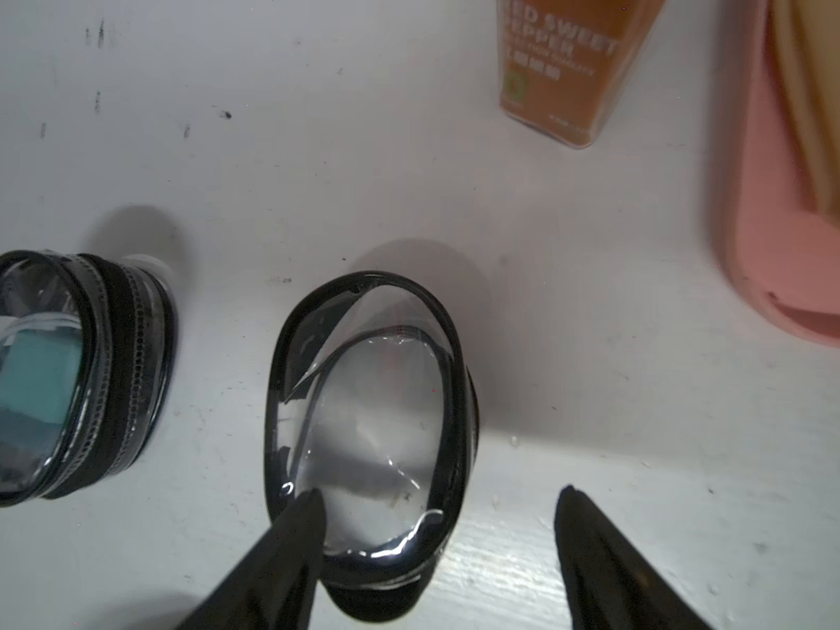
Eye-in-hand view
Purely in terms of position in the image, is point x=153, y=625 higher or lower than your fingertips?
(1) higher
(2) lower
(2) lower
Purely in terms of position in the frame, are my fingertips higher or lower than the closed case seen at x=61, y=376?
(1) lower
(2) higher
(1) lower
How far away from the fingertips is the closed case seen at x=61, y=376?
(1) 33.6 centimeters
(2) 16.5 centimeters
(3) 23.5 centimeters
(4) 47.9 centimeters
(2) 16.5 centimeters
